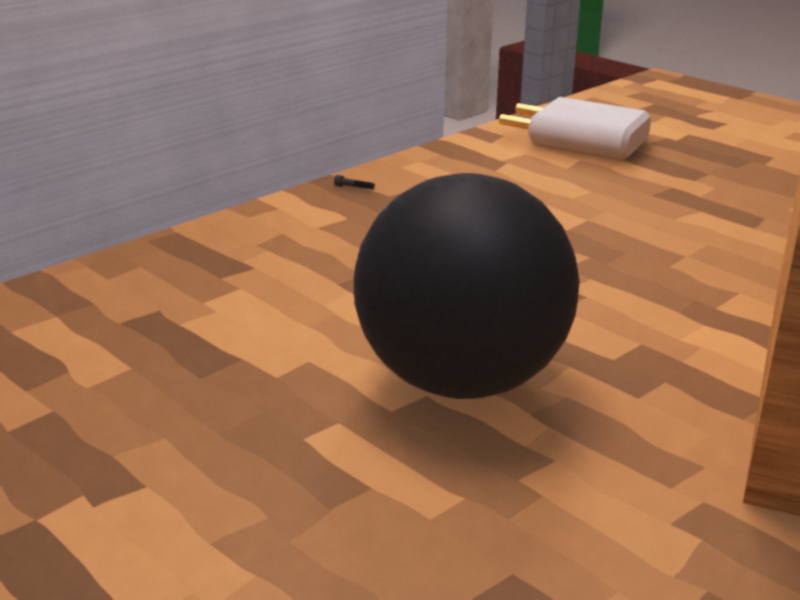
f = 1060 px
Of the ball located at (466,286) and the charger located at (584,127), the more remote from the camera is the charger.
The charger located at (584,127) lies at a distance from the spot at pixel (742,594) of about 26.9 centimetres.
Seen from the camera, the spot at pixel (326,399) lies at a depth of 28.9 centimetres.
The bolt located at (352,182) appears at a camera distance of 42.3 centimetres.
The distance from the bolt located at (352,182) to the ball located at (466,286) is 17.9 centimetres.
